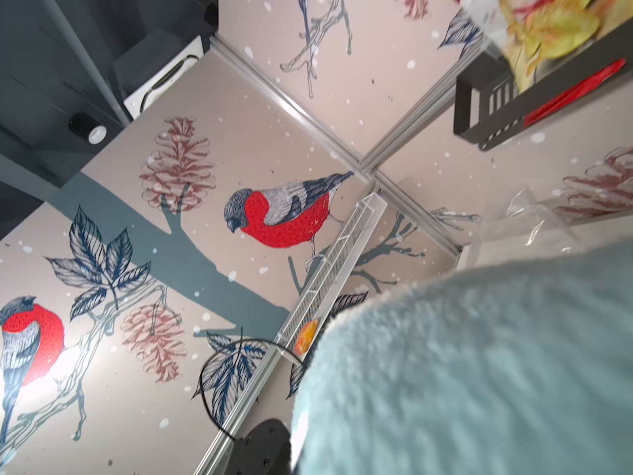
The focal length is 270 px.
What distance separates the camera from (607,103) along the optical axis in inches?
15.73

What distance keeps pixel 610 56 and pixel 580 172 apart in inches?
14.15

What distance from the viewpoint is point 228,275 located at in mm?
696

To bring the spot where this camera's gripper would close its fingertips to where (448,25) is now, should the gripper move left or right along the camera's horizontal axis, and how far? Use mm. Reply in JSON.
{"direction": "right", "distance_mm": 225}

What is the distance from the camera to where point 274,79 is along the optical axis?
769mm

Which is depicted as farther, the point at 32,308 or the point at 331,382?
the point at 32,308

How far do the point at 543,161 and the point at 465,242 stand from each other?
14.99 inches

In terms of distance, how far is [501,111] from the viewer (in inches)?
13.07

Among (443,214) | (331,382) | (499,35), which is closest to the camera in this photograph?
(331,382)

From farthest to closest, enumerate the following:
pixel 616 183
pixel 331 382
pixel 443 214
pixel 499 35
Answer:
pixel 443 214
pixel 616 183
pixel 499 35
pixel 331 382

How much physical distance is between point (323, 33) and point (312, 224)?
1.418 ft

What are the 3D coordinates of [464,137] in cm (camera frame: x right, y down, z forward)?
(23.2, -14.6, 39.5)

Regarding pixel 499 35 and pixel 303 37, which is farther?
pixel 303 37

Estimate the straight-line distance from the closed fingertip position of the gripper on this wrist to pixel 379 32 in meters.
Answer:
0.620

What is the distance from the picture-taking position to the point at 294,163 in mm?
791

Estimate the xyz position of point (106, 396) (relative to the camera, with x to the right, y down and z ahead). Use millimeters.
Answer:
(-426, 303, 589)

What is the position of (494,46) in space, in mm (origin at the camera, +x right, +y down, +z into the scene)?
(267, -268, 372)

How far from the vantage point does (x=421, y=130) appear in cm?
63.9

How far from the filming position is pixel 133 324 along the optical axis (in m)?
0.623

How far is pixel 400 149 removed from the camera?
0.724 metres

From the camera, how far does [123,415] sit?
59.1 centimetres

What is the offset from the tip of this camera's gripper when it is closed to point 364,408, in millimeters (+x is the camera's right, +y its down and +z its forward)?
(4, -6, -23)

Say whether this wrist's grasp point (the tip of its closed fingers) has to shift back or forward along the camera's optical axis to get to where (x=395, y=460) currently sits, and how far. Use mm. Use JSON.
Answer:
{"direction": "back", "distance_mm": 36}

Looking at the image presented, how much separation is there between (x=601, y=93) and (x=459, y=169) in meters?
0.293

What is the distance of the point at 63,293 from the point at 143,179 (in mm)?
269

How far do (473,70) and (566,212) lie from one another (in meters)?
0.409
